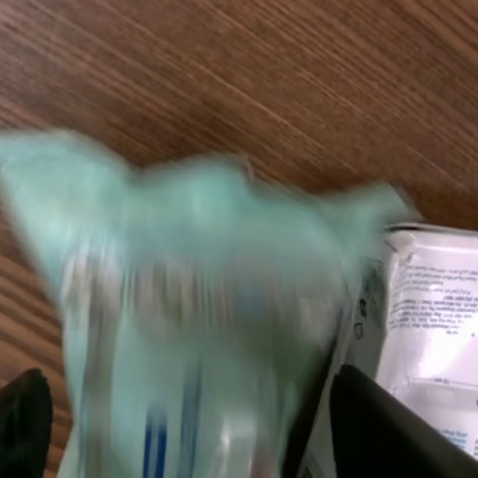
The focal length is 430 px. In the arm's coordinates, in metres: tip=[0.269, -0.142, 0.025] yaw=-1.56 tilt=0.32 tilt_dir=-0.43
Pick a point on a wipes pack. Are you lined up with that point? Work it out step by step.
Wipes pack: at (477, 318)
Where the gripper would land: (184, 376)
Error right in the picture ≈ 0.081 m
Error up in the picture ≈ 0.010 m
Picture right, in the arm's axes = (cos(yaw), sin(yaw)) = (cos(-1.56), sin(-1.56)) = (0.011, -1.000)
Picture up, in the arm's axes = (-sin(yaw), cos(yaw)) = (1.000, 0.011)
Move = error right · picture right + error up · picture up = 0.081 · (0.011, -1.000) + 0.010 · (1.000, 0.011) = (0.011, -0.081) m
Target = tip + move = (0.269, -0.142) + (0.011, -0.081) = (0.280, -0.223) m
Distance to move = √(0.011² + (-0.081)²) = 0.082 m
Lined up (within 0.02 m)? 0.082 ≥ 0.02, so no
